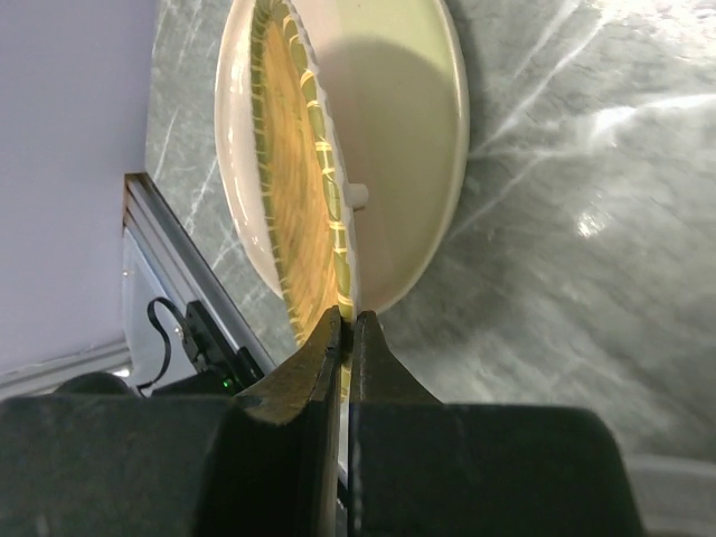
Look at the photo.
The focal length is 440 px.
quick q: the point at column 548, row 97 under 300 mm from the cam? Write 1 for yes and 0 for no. 1
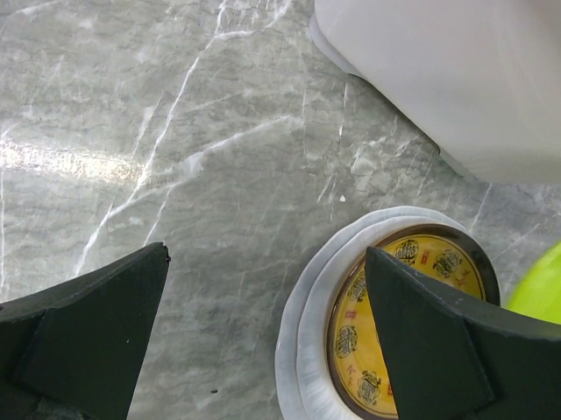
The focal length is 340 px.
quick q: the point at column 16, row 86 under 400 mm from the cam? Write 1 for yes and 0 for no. 1
